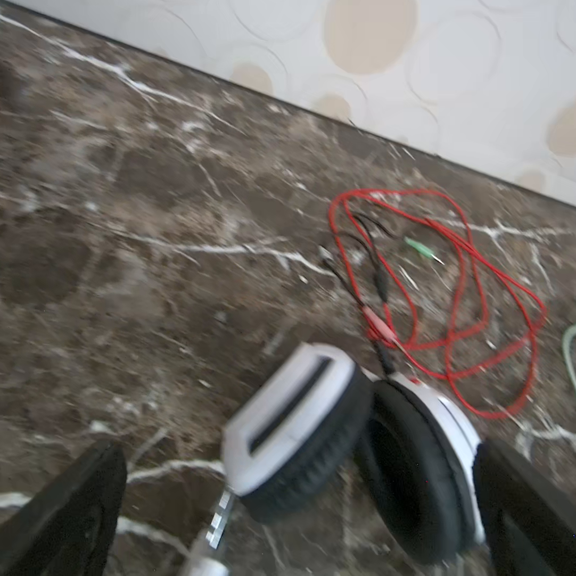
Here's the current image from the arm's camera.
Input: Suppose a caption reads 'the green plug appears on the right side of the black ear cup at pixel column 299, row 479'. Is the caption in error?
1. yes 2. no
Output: 2
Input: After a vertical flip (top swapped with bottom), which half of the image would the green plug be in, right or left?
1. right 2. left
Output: 1
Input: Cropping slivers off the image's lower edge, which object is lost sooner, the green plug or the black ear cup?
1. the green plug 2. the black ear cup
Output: 2
